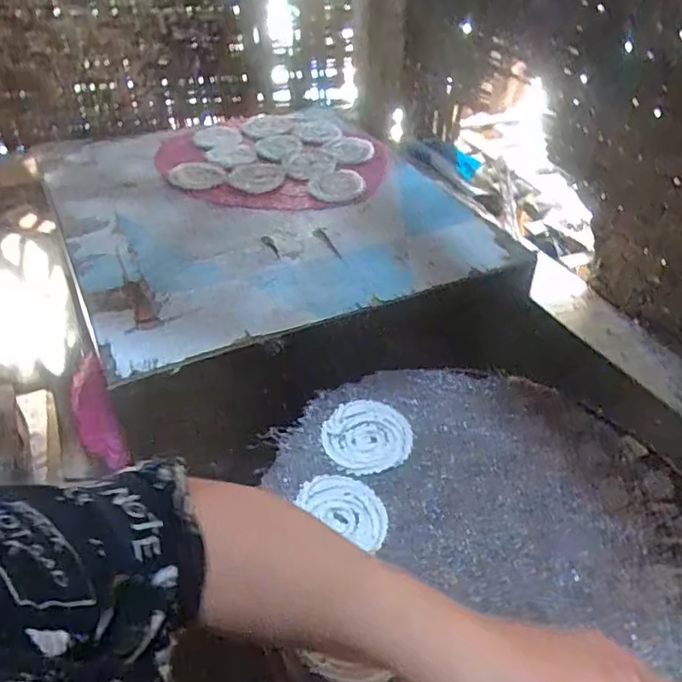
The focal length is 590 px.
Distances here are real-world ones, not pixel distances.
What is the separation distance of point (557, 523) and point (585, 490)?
0.046 m

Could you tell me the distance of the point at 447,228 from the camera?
0.785 meters

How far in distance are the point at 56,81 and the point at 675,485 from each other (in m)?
1.160

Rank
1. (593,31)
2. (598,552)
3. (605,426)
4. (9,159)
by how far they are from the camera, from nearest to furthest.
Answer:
(598,552)
(605,426)
(593,31)
(9,159)

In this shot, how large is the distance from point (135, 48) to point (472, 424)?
41.13 inches

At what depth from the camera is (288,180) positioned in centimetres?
87.5

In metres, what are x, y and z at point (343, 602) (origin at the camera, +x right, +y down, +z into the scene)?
(0.001, 0.123, 0.277)

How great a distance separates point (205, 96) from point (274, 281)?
752 mm

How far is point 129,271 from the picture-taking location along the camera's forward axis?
67.0 cm

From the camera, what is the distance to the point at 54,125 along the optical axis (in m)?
1.125

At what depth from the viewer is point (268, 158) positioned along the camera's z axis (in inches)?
36.56

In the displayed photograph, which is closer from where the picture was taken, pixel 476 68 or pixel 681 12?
pixel 681 12

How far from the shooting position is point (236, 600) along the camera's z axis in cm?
29.8

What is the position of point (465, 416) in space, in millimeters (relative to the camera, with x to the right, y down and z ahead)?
(122, 74, 575)

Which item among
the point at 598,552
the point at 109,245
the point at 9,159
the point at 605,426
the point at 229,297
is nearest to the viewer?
the point at 598,552

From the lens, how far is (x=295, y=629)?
29.0 cm

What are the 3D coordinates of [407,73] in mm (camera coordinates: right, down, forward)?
(141, -565, 1244)

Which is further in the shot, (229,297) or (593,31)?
(593,31)

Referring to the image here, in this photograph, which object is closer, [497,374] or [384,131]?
[497,374]

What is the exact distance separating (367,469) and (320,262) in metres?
0.289

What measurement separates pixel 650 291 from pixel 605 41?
347 millimetres

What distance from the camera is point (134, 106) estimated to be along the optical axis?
1236 mm

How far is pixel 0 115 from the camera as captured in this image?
111.2 cm
